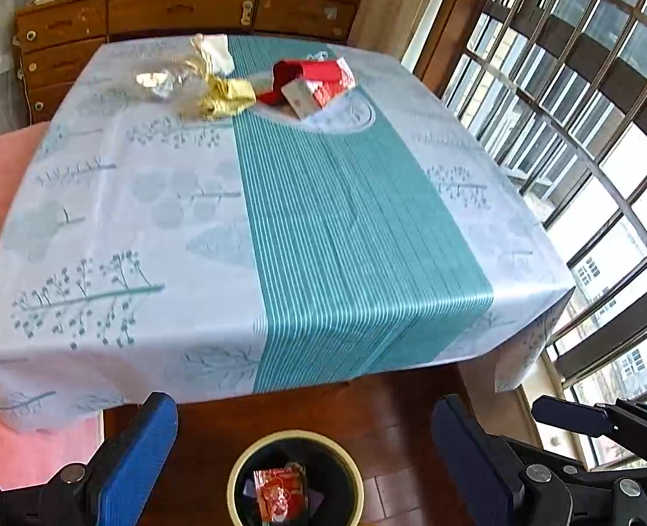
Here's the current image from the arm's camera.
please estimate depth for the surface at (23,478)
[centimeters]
Approximately 23.5 cm.
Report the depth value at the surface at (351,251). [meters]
Somewhere near 0.332 m.
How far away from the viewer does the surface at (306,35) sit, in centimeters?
It's 113.1 cm away.
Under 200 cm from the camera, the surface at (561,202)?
yes
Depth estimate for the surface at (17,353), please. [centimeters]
The surface at (17,353) sits about 19.5 cm away.
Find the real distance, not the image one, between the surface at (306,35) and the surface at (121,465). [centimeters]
Close to 138.3 cm.
